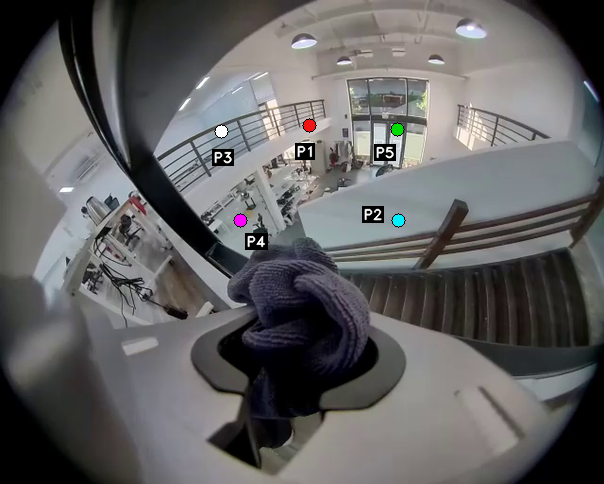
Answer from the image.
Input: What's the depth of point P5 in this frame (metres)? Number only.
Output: 3.99
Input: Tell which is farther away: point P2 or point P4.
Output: point P4
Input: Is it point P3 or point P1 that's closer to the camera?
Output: point P3
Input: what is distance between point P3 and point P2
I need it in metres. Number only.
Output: 3.47
